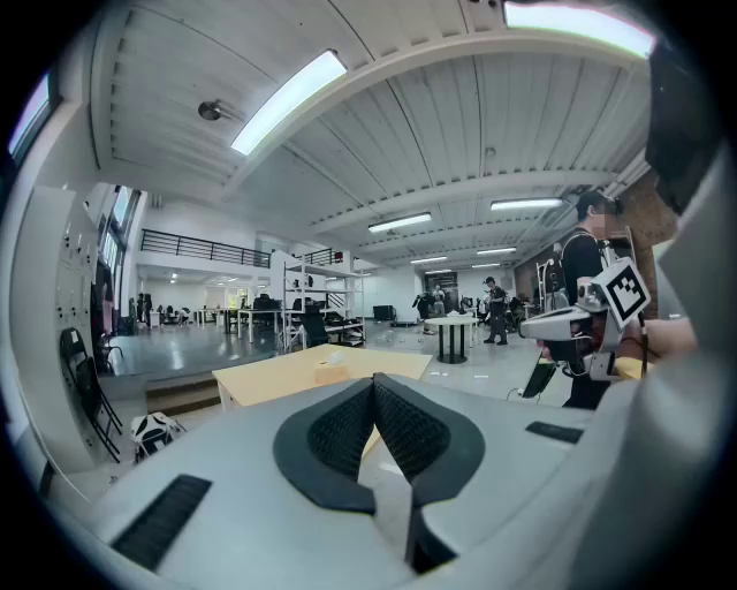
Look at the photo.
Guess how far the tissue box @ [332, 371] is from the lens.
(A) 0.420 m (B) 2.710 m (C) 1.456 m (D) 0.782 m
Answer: (D)
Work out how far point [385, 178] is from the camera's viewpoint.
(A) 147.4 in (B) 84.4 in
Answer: (B)
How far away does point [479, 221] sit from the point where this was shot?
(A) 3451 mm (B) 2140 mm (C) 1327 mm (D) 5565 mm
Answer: (A)
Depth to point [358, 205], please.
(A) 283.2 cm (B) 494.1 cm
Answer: (A)
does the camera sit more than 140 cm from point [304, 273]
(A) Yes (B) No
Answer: (A)
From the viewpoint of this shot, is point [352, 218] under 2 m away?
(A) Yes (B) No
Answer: (B)
